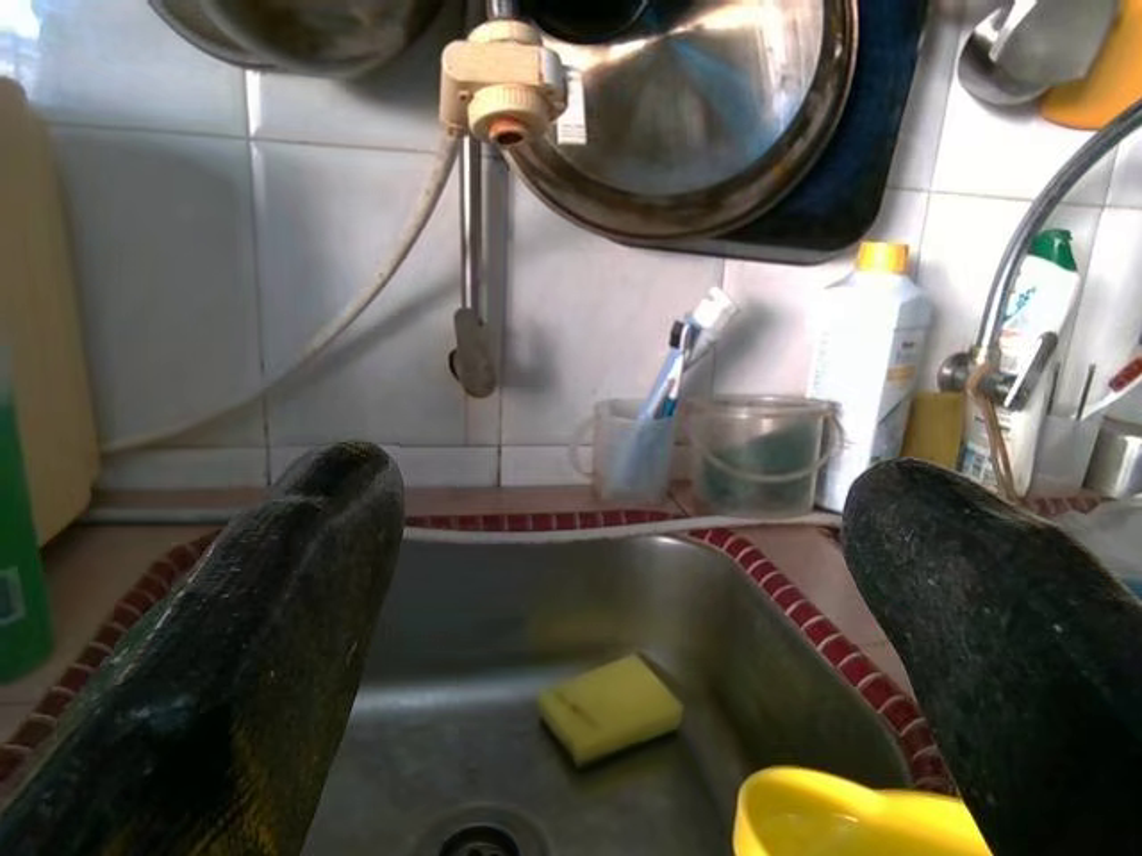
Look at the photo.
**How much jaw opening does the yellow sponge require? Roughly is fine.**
about 7 cm

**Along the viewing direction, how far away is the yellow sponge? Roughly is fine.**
about 55 cm

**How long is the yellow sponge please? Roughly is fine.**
about 10 cm

